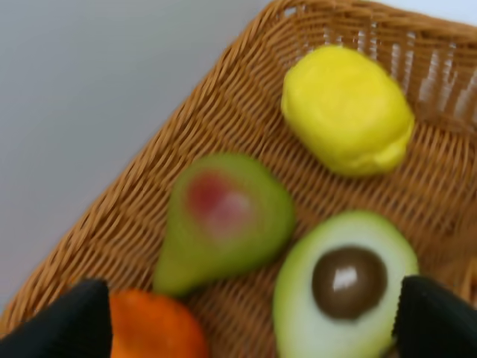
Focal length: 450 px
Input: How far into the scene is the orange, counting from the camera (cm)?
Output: 21.1 centimeters
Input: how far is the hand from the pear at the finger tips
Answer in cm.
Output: 8.7 centimeters
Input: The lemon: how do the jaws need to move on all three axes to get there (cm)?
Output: right by 4.8 centimeters, up by 2.0 centimeters, forward by 11.7 centimeters
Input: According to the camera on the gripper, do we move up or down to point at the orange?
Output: down
